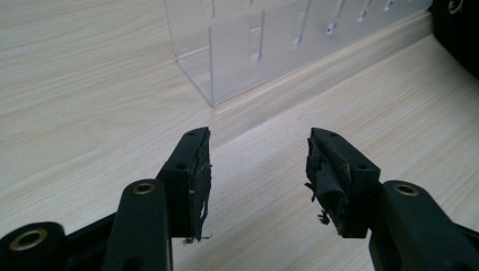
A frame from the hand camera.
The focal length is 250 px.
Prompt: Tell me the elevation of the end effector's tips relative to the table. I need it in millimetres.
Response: 50

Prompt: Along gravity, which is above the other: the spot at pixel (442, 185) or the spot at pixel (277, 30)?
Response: spot at pixel (277, 30)

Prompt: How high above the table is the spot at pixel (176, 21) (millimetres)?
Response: 35

